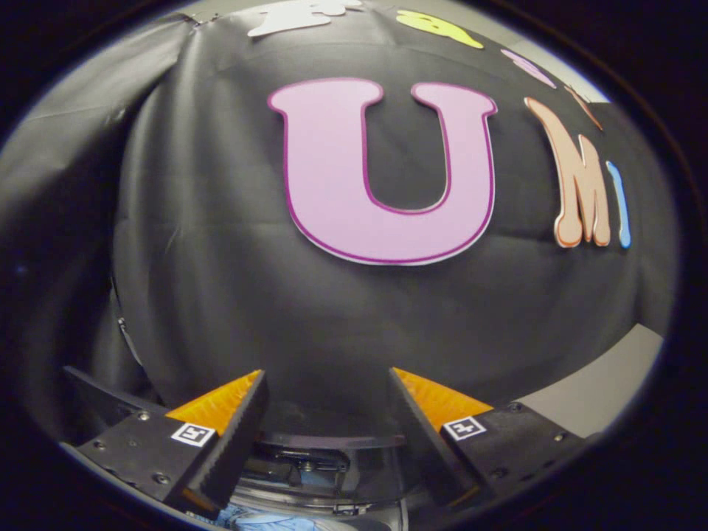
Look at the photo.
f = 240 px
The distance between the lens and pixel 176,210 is 270 mm.
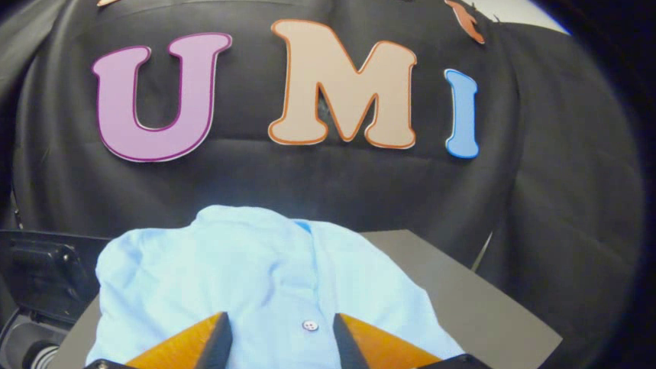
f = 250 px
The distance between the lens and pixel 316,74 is 504 mm.
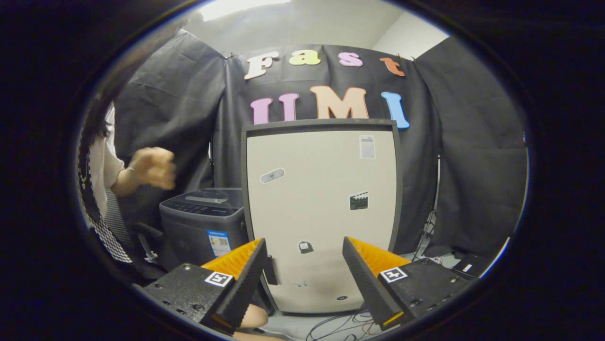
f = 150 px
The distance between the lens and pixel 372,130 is 268 mm.
